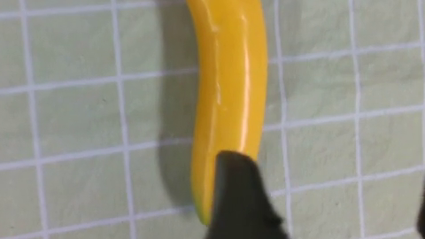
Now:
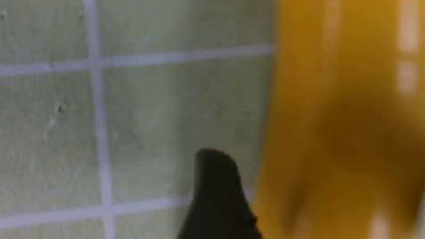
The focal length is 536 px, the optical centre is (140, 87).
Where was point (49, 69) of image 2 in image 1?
[99, 81]
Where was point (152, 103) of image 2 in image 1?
[145, 95]
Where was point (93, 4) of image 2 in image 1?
[117, 52]
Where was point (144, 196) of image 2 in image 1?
[144, 141]
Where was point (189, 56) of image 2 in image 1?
[161, 73]
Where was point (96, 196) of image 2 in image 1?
[121, 141]
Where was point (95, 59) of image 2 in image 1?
[119, 76]
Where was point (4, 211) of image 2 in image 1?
[80, 149]
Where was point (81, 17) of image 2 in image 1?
[112, 57]
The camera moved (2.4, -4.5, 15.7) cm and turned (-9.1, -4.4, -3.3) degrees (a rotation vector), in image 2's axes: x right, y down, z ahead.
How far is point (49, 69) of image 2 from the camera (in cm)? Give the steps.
Same point in image 1: (99, 81)
Lens distortion: small
With the camera's turn undone = (99, 81) rotated by (9.1, 4.4, 3.3) degrees = (143, -6)
Parallax in x = 143 - 49 = 94 px
Pixels from centre = 143 - 140 = 3 px
Depth = (focal length * move right - pixels from centre * move ahead) / parallax = (536 * 2.4 - 3 * 15.7) / 94 = (1286.4 - 47.1) / 94 = 1239.3 / 94 = 13.2 cm
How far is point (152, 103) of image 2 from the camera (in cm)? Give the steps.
Same point in image 1: (145, 95)
Lens distortion: small
With the camera's turn undone = (145, 95) rotated by (9.1, 4.4, 3.3) degrees = (189, 11)
Parallax in y = 11 - 103 = -92 px
Pixels from centre = 11 - 87 = -76 px
Depth = (focal length * move down - pixels from centre * move ahead) / parallax = (536 * (-4.5) - (-76) * 15.7) / (-92) = (-2412 - (-1193.2)) / (-92) = -1218.8 / (-92) = 13.2 cm
